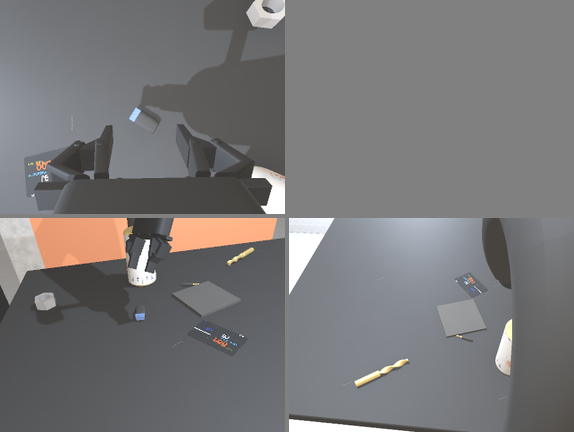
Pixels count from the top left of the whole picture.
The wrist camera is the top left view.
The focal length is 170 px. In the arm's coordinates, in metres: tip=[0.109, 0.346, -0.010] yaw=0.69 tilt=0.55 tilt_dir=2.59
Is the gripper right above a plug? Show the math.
Plug: pixel (144, 120)
Going straight down, the gripper lands at: (152, 131)
Error right in the image ~ -0.008 m
Error up in the image ~ 0.013 m
Image right, in the arm's axes = (cos(yaw), sin(yaw)) = (cos(0.69), sin(0.69)) = (0.771, 0.637)
Image up, in the arm's axes = (-sin(yaw), cos(yaw)) = (-0.637, 0.771)
Move = error right * image right + error up * image up = -0.008 * (0.771, 0.637) + 0.013 * (-0.637, 0.771) = (-0.014, 0.005) m
Target = tip + move = (0.109, 0.346) + (-0.014, 0.005) = (0.095, 0.351) m
Distance to move = sqrt((-0.014)**2 + 0.005**2) = 0.015 m
Lined up (within 0.02 m)? 0.015 < 0.02, so yes
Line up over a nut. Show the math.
Nut: pixel (272, 2)
Going straight down, the gripper lands at: (152, 131)
Error right in the image ~ 0.162 m
Error up in the image ~ 0.160 m
Image right, in the arm's axes = (cos(yaw), sin(yaw)) = (cos(0.69), sin(0.69)) = (0.771, 0.637)
Image up, in the arm's axes = (-sin(yaw), cos(yaw)) = (-0.637, 0.771)
Move = error right * image right + error up * image up = 0.162 * (0.771, 0.637) + 0.160 * (-0.637, 0.771) = (0.023, 0.227) m
Target = tip + move = (0.109, 0.346) + (0.023, 0.227) = (0.132, 0.573) m
Distance to move = sqrt(0.023**2 + 0.227**2) = 0.228 m
Lined up before the move (within 0.02 m)? 0.228 >= 0.02, so no
